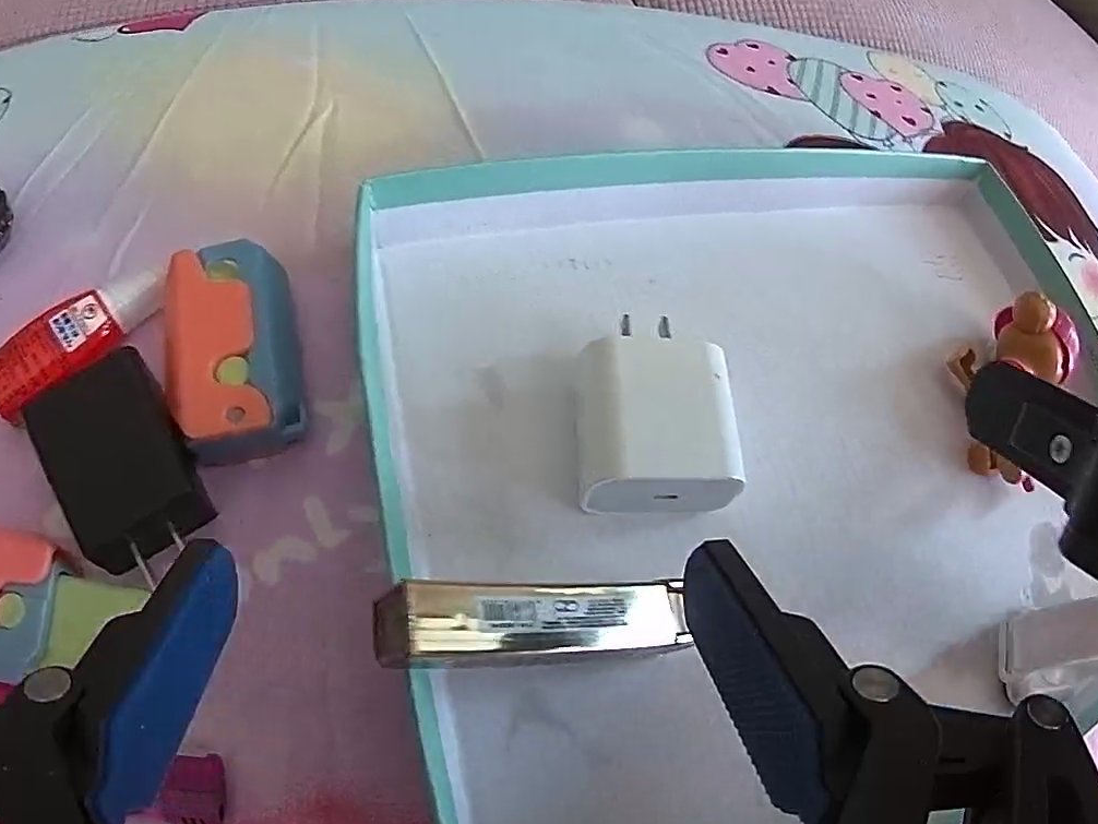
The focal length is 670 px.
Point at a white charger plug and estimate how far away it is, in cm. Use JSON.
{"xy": [661, 445], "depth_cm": 15.9}
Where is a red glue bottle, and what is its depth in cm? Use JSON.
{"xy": [61, 342], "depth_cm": 18.7}
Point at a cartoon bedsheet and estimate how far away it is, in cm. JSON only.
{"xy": [254, 140], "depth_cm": 25.4}
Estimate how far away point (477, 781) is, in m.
0.141
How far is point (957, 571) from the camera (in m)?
0.164
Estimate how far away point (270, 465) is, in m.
0.187
